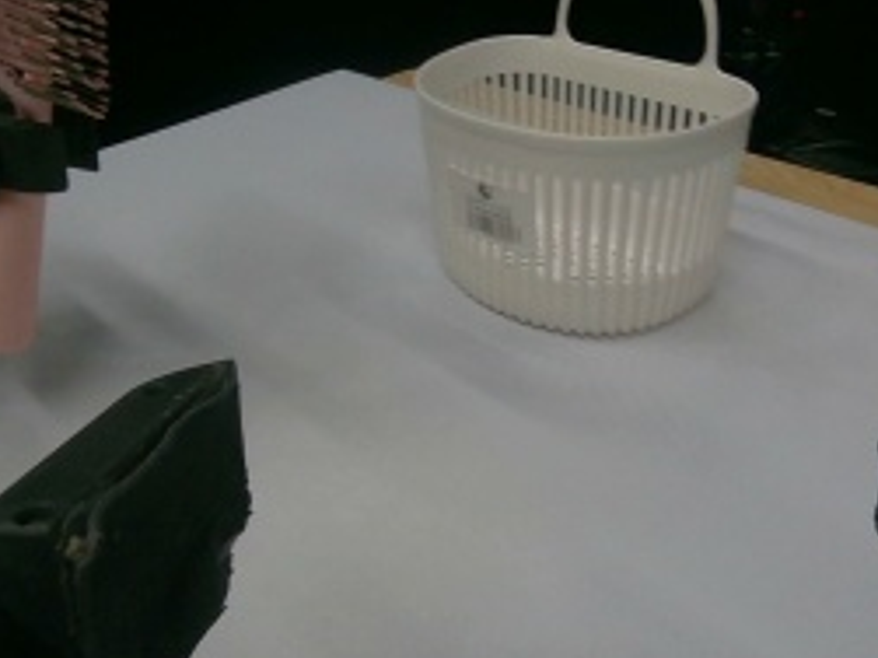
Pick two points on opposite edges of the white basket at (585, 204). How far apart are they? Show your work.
Physical span ≈ 14.0 cm
Edge pixels: (429, 160), (748, 120)
Span in the image = √((748 - 429)² + (160 - 120)²) = 321 px
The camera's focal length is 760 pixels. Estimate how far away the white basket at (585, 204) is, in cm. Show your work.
Depth = focal length · physical span / span in the image = 760 · 14.0 / 321 = 33.1 cm
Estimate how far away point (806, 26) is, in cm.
187.5
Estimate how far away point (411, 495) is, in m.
0.289
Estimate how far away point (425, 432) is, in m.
0.316
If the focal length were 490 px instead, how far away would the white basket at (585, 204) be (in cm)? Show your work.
Depth = focal length · physical span / span in the image = 490 · 14.0 / 321 = 21.4 cm
